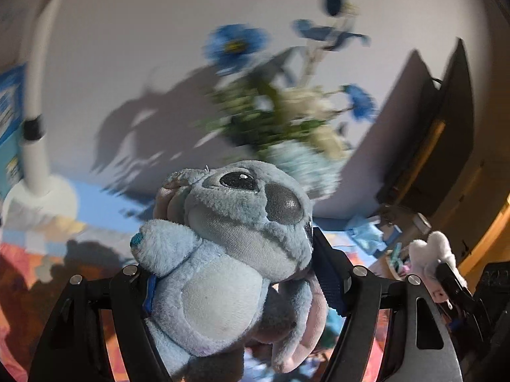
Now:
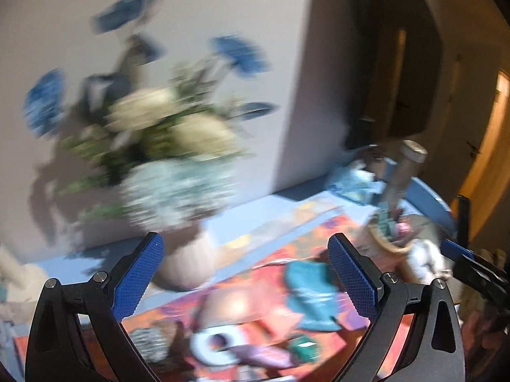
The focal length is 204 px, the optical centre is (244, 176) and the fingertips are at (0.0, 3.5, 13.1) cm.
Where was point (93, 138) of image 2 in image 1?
[251, 101]
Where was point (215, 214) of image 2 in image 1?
[316, 197]
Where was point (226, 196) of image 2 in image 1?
[328, 190]
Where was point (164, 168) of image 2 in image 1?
[305, 152]
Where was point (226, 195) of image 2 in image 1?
[328, 189]
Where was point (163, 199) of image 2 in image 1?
[302, 171]
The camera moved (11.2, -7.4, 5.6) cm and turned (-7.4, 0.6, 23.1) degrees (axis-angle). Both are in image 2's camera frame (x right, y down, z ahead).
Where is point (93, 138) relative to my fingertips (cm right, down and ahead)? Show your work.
Same point in image 1: (251, 101)
Lens distortion: too large to triangulate
Depth ≈ 15.9 cm
Right of the camera ≈ -15.0 cm
Down from the camera ≈ -3.7 cm
From the fingertips = (right, down, depth) - fingertips = (-15.0, -3.7, 15.9) - (0.0, 3.5, 13.1) = (-15.0, -7.2, 2.8) cm
Would closing now pinch that exact spot? no
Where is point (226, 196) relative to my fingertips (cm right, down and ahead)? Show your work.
Same point in image 1: (328, 190)
Lens distortion: too large to triangulate
Depth ≈ 18.2 cm
Right of the camera = (x - centre x) · depth / focal length = (226 - 244) · 18.2 / 204 = -1.6 cm
Down from the camera = (y - centre y) · depth / focal length = (196 - 176) · 18.2 / 204 = 1.8 cm
From the fingertips = (right, down, depth) - fingertips = (-1.6, 1.8, 18.2) - (0.0, 3.5, 13.1) = (-1.6, -1.7, 5.1) cm
Would closing now pinch that exact spot? no
